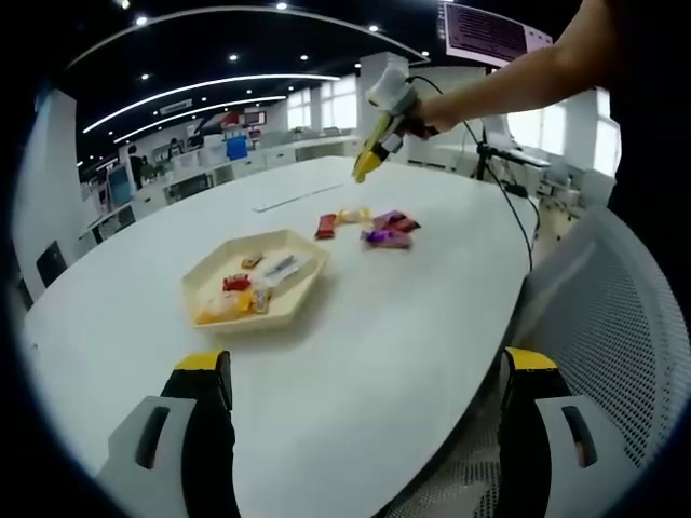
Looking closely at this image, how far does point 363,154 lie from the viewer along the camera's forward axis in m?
0.40

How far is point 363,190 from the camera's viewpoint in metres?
0.67

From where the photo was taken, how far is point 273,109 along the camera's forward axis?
17.246ft

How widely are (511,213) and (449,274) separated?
397 mm

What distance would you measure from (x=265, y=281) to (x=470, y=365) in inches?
10.45

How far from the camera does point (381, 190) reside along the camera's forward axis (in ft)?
2.17

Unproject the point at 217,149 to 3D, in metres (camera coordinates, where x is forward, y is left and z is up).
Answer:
(1.954, 1.555, 1.207)

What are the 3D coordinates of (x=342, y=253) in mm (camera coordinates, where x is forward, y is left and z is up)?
(369, 25, 9)

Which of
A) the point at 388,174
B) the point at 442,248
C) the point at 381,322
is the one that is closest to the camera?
the point at 381,322

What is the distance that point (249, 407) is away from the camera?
0.15m

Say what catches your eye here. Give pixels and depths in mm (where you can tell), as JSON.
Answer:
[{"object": "red bar", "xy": [324, 227], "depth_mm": 427}, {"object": "cream hexagonal tray", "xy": [309, 283]}, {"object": "yellow packet", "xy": [351, 216], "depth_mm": 463}]

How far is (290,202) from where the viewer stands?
60.4 cm

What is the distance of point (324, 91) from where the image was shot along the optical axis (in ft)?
16.46

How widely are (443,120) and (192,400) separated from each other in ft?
1.47

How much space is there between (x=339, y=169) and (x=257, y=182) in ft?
1.17

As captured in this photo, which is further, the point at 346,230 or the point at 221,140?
the point at 221,140

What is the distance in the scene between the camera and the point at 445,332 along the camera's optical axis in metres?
0.23

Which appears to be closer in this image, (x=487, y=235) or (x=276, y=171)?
(x=487, y=235)
